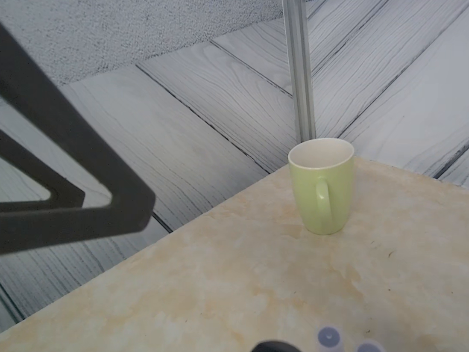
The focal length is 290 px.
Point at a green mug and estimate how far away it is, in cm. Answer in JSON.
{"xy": [321, 185], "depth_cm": 32.0}
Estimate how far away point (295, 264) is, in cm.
34.7
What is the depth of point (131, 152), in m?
0.424
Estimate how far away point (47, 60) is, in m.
0.338
